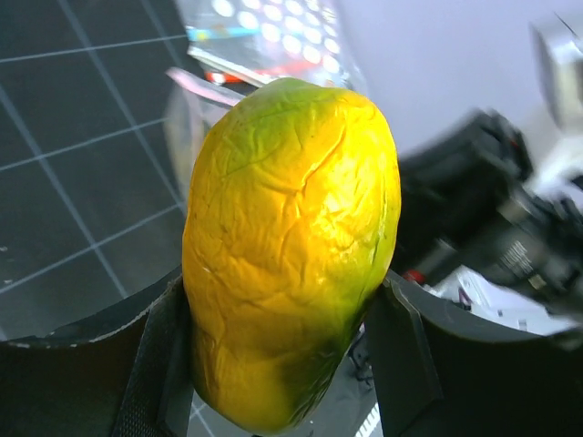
**closer one? pixel (159, 402) / pixel (115, 167)**
pixel (159, 402)

**Pixel (491, 262) is how far from the camera, in metres?**
about 0.193 m

**Looking at this photo, what's the depth of pixel (278, 398), in metres?**
about 0.096 m

